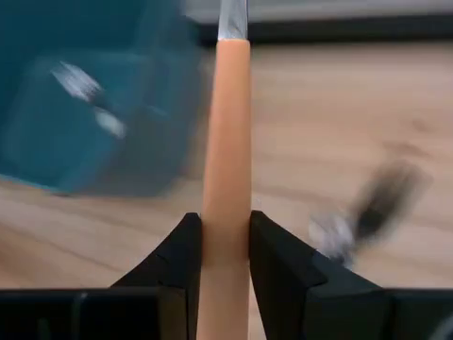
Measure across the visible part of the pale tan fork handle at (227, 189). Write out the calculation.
Physical size: about 1.5 cm
Endpoints: (204, 188), (250, 190)
Apparent size = sqrt((250 - 204)^2 + (190 - 188)^2) = 46 px
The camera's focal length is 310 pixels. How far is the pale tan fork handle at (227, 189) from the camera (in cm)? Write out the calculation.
Depth = focal length * physical size / apparent size = 310 * 1.5 / 46 = 10.1 cm
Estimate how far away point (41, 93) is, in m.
0.380
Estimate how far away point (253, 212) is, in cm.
10.6
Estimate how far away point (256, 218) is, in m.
0.100
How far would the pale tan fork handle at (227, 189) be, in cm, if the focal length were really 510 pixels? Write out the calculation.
Depth = focal length * physical size / apparent size = 510 * 1.5 / 46 = 16.6 cm
